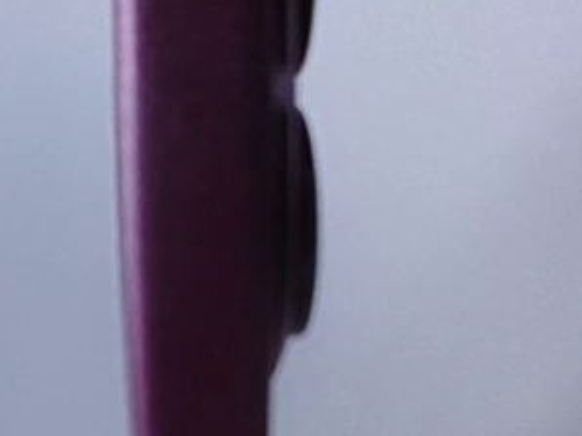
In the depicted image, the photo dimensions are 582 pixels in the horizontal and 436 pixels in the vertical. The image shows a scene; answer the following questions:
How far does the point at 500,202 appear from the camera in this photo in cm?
50.1

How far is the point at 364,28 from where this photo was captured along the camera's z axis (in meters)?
0.508

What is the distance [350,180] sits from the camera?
0.523 m

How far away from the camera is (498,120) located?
19.50 inches

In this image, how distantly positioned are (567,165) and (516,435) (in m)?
0.218

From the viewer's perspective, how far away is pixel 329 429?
1.792ft

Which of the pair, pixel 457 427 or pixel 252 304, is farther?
pixel 457 427

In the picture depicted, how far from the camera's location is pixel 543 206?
0.494 metres

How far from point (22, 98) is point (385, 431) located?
17.00 inches

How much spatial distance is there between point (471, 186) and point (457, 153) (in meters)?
0.027

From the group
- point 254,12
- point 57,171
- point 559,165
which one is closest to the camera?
point 254,12

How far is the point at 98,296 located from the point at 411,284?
27.1cm

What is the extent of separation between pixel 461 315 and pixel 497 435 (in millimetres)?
105

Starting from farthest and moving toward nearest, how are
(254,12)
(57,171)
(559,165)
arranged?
1. (57,171)
2. (559,165)
3. (254,12)

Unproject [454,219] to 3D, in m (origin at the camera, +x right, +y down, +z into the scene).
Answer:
(0.126, 0.000, 0.510)

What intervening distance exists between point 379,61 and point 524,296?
21.1 centimetres

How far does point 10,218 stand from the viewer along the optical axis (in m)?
0.584

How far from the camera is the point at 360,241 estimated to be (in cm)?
52.6

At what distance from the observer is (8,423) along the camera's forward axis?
2.007ft

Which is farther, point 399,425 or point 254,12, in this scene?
point 399,425

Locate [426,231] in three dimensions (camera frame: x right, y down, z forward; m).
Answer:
(0.105, 0.009, 0.515)

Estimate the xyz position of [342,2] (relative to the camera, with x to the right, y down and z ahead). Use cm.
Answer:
(4.3, -16.8, 50.9)
